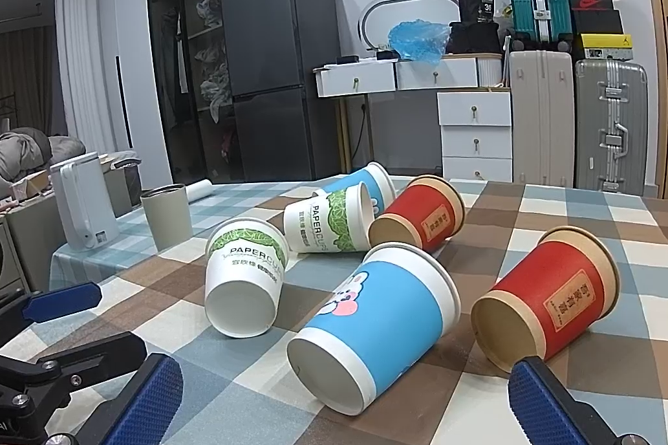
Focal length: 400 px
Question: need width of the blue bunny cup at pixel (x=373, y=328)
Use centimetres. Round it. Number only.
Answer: 6

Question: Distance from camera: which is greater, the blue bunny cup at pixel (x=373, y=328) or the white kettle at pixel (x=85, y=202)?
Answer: white kettle

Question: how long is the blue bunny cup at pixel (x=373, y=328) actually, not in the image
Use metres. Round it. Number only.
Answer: 0.11

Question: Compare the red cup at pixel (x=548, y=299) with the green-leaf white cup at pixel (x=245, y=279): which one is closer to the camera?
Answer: red cup

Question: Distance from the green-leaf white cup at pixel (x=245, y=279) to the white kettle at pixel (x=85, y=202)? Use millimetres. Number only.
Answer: 773

